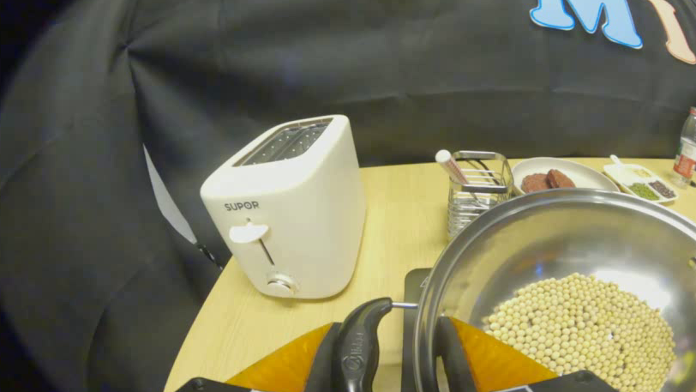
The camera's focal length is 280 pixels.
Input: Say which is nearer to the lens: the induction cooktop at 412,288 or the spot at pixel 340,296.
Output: The induction cooktop at 412,288.
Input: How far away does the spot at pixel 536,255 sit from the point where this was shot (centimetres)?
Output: 19.9 cm.
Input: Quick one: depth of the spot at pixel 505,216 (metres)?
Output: 0.191 m.
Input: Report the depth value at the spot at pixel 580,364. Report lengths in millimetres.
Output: 111 mm.
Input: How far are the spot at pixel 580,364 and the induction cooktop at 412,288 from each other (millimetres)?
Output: 178 mm.
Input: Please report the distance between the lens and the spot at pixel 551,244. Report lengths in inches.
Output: 7.7 in.
